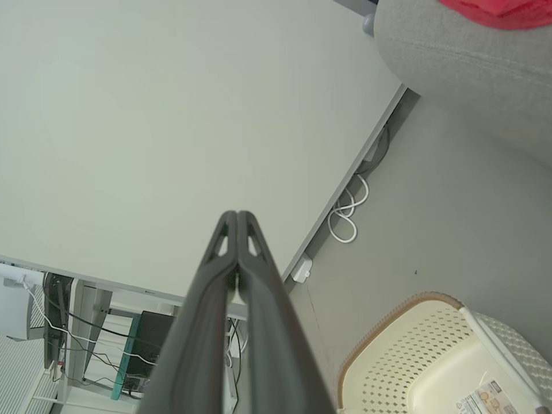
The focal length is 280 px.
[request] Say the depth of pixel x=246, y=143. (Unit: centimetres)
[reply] 71.1cm
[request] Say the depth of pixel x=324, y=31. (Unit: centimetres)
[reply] 61.1cm
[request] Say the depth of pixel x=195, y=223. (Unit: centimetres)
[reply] 81.2cm
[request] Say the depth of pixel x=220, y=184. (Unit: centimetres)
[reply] 76.0cm
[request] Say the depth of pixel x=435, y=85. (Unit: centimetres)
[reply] 30.8cm
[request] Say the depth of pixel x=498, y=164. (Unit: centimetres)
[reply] 53.1cm
